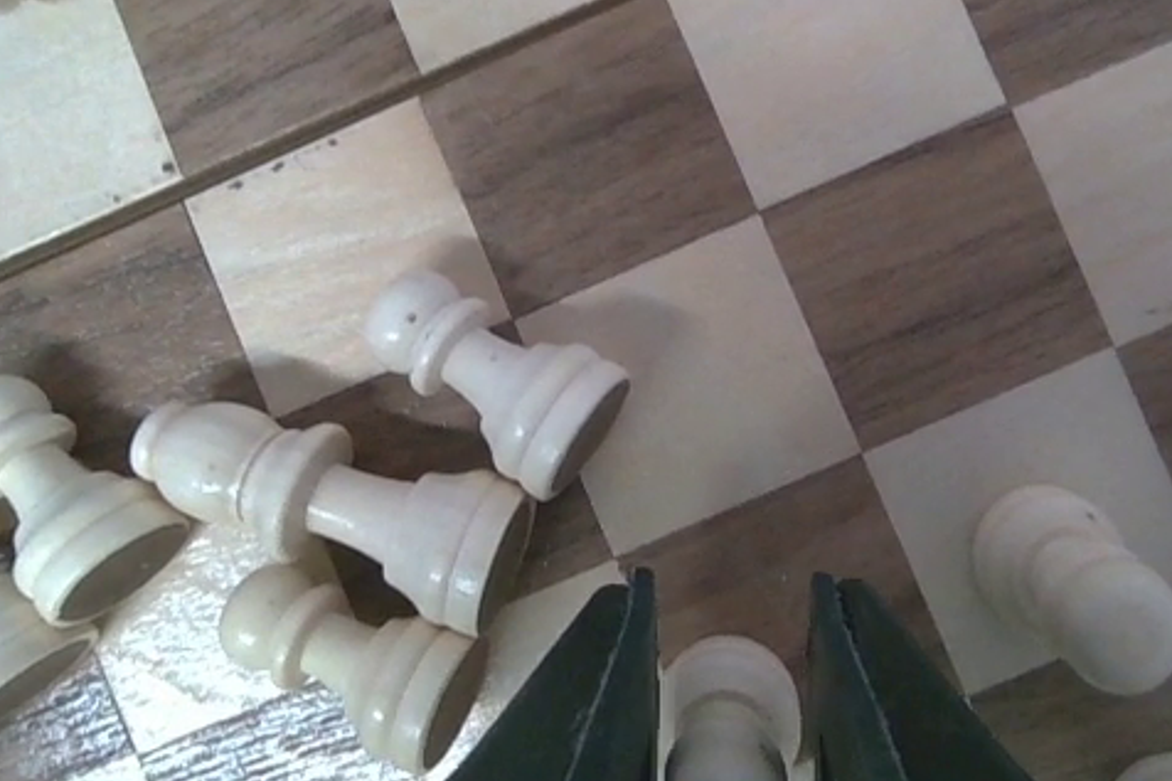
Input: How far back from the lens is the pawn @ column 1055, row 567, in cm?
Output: ~9.0 centimetres
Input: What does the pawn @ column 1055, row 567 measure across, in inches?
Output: ~0.5 inches
